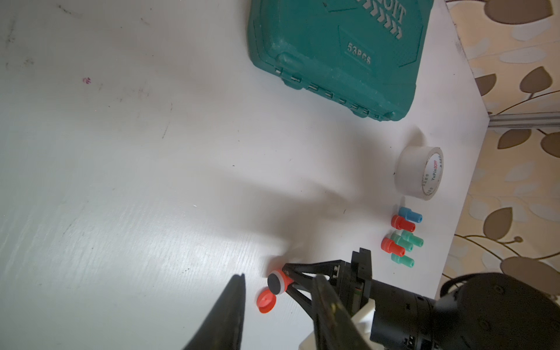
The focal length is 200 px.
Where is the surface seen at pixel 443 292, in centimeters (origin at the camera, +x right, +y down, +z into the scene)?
(17.6, 11.7, 20.8)

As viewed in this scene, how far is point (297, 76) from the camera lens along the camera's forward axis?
0.199m

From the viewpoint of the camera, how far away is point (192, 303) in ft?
0.691

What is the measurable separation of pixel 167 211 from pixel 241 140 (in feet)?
0.316

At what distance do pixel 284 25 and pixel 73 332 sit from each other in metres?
0.294

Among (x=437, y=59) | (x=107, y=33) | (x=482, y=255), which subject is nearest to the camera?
(x=107, y=33)

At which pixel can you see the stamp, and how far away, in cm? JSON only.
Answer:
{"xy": [277, 282], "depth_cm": 25.2}

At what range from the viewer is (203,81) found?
18.3 centimetres

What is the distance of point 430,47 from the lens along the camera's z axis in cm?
38.7

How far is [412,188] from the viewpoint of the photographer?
14.59 inches

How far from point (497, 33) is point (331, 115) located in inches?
19.39

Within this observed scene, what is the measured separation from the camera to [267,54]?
6.86 inches

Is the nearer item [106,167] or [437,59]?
[106,167]

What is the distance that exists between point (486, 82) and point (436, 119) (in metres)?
0.290

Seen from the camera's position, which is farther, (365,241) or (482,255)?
(482,255)

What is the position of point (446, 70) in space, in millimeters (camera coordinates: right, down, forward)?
(378, -220, 440)

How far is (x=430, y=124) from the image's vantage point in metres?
0.438

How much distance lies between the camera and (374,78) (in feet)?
0.750
